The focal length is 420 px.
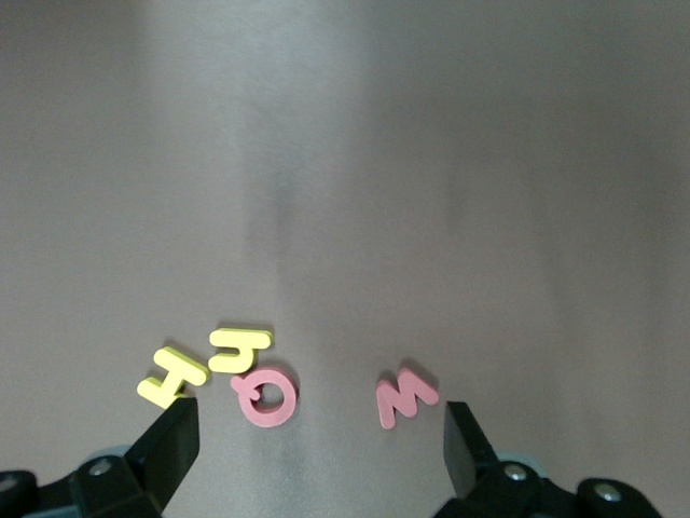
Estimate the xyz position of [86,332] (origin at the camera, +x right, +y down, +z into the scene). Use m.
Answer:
(-0.151, 0.040, 0.240)

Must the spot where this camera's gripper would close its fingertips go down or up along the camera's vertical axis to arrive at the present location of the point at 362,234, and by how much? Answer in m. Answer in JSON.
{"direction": "up", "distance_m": 0.078}

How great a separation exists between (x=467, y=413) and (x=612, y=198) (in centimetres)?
16.7

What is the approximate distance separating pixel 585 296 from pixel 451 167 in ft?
0.343

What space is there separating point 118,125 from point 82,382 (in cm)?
14.9

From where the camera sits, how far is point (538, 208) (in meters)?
0.232

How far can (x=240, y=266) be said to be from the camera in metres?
0.237

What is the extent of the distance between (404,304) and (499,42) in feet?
0.506

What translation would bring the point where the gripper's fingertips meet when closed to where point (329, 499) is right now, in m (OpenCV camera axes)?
(-0.001, 0.074, 0.076)

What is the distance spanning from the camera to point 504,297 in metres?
0.234

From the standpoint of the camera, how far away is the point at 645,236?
0.759ft

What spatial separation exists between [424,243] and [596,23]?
0.153 meters

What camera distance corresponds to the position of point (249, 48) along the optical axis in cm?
23.2

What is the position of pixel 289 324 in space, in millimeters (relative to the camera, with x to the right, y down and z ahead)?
(-33, 34, 237)

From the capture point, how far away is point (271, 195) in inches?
9.25

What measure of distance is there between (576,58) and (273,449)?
27.8cm

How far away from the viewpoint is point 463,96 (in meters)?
0.230

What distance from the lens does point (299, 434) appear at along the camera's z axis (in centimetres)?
23.9

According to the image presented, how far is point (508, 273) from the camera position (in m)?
0.234

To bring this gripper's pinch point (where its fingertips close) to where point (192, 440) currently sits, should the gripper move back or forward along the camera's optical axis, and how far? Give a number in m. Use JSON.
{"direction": "back", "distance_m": 0.019}

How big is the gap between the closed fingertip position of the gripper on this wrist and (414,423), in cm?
9.2

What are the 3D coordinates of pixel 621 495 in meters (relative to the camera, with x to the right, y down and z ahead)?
(0.062, 0.052, 0.093)
